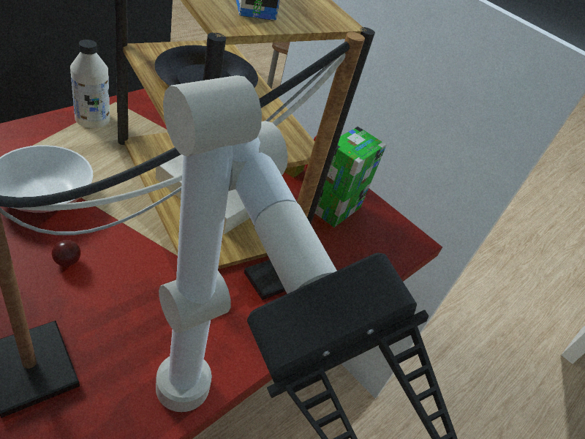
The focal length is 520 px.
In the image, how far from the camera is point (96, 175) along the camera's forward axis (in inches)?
36.51

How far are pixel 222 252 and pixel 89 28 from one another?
73.8cm

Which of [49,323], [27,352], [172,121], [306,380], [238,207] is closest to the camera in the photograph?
[306,380]

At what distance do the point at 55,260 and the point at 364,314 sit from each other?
0.56 meters

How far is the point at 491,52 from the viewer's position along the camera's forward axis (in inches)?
40.55

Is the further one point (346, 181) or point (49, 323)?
point (346, 181)

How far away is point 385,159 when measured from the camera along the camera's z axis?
1.32 m

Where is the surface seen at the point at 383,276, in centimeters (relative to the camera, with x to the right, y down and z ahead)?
(6.5, 4.0, 37.0)

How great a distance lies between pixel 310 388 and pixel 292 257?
1.43 metres

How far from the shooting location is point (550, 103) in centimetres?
98.4

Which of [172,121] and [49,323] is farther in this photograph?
[49,323]

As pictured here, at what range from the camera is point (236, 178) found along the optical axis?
17.23 inches

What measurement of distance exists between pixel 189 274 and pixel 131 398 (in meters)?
0.26

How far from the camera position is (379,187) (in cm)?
137.8

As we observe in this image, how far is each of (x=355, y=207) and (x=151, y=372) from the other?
0.49 metres

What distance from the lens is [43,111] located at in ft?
4.23

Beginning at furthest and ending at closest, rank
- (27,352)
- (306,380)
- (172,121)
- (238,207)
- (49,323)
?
1. (238,207)
2. (49,323)
3. (27,352)
4. (172,121)
5. (306,380)

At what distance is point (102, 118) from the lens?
40.08 inches

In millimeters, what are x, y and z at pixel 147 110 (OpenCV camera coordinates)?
(-308, -232, 1101)

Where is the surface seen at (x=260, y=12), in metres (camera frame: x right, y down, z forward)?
(-0.036, -0.235, 0.589)

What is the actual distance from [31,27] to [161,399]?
2.986ft

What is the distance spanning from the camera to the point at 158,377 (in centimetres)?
65.0

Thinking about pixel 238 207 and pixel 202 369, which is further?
pixel 238 207
